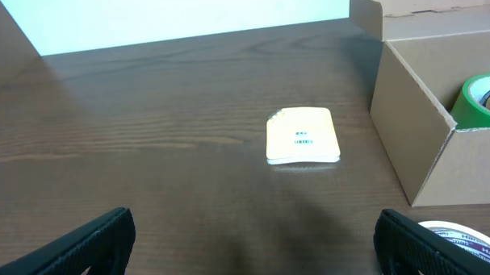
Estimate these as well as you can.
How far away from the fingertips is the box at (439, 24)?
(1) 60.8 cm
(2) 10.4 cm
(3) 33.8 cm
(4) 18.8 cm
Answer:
(3)
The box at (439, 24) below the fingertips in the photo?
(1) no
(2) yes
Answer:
(1)
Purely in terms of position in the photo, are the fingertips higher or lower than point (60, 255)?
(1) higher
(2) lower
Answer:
(1)
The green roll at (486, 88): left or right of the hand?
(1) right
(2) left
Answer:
(1)
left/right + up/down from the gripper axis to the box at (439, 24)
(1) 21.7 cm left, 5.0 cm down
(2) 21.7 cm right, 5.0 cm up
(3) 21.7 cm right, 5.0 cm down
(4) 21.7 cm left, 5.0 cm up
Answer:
(2)
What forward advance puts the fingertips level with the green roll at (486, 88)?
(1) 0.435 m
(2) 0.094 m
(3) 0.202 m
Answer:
(3)
